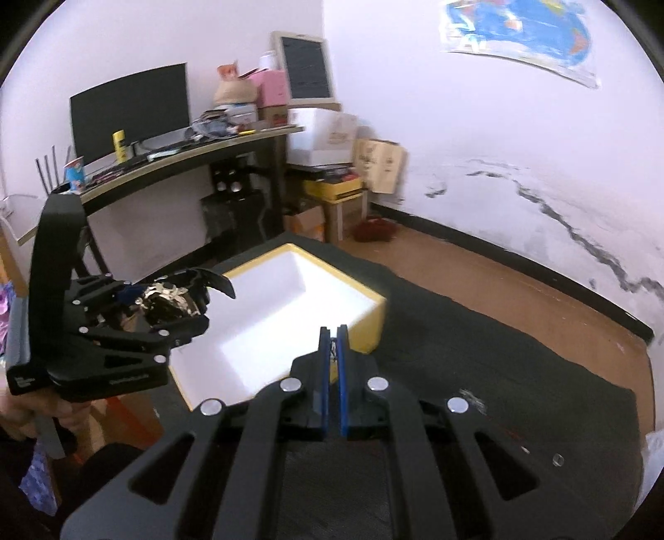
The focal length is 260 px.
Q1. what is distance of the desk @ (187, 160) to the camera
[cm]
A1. It's 69.8 cm away.

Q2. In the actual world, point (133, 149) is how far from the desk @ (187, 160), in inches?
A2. I'd say 20.8 in.

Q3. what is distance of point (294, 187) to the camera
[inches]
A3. It's roughly 61.3 in from the lens.

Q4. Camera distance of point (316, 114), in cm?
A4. 115.7 cm, roughly.

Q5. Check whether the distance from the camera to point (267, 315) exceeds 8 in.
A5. yep

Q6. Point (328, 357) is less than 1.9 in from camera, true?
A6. nope

